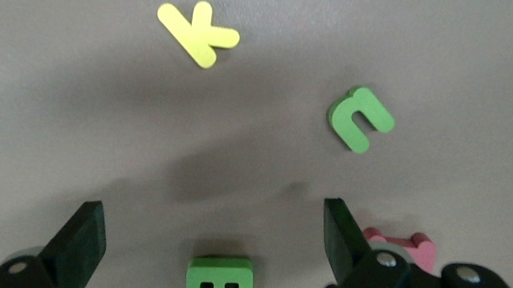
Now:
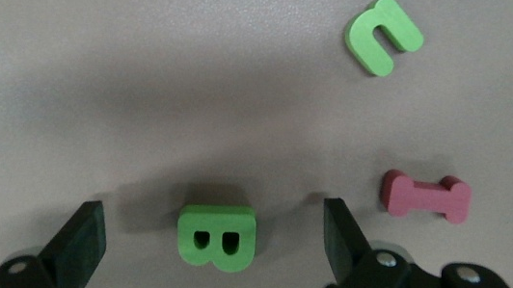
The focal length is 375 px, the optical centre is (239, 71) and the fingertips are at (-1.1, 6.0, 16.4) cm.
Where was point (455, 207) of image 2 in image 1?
[422, 261]
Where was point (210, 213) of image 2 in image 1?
[214, 266]
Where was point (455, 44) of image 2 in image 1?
[422, 127]
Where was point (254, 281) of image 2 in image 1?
out of view
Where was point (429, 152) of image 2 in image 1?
[401, 213]
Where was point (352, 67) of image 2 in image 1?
[334, 143]
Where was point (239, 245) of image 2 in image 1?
out of view
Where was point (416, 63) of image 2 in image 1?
[388, 141]
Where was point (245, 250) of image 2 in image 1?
out of view
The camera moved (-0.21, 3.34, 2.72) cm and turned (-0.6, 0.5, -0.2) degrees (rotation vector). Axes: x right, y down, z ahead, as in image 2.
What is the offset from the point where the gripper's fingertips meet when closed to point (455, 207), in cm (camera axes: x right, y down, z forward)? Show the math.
Same point in image 1: (422, 261)
Lens distortion: small
Without the rotation = (422, 261) rotated by (0.6, -0.5, 0.2) degrees = (416, 256)
Disparity in y = 256 − 207 = 49 px
Pixels from centre = 256 − 71 = 185 px
Depth = (focal length × move down − pixels from centre × move ahead) ÷ disparity = (375 × 3.34 − 185 × 2.72) ÷ 49 = (1252.5 − 503.2) ÷ 49 = 749.3 ÷ 49 = 15.3 cm
Right of the camera ≈ 9.0 cm
Down from the camera ≈ 5.6 cm
Offset = (right, down, depth) − fingertips = (9.0, 5.6, 15.3) − (-1.1, 6.0, 16.4) = (10.1, -0.4, -1.1) cm
Between the fingers? no
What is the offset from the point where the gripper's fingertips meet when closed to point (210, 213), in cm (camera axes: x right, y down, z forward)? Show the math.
Same point in image 1: (214, 266)
Lens distortion: small
Without the rotation = (214, 266) rotated by (0.6, -0.5, 0.2) degrees = (210, 261)
Disparity in y = 261 − 213 = 48 px
Pixels from centre = 261 − 71 = 190 px
Depth = (focal length × move down − pixels from centre × move ahead) ÷ disparity = (375 × 3.34 − 190 × 2.72) ÷ 48 = (1252.5 − 516.8) ÷ 48 = 735.7 ÷ 48 = 15.3 cm
Right of the camera = (x − centre x) × depth ÷ focal length = (210 − 239) × 15.3 ÷ 375 = -1.2 cm
Down from the camera = (y − centre y) × depth ÷ focal length = (213 − 71) × 15.3 ÷ 375 = 5.8 cm
Offset = (right, down, depth) − fingertips = (-1.2, 5.8, 15.3) − (-1.1, 6.0, 16.4) = (-0.1, -0.2, -1.1) cm
Between the fingers? yes
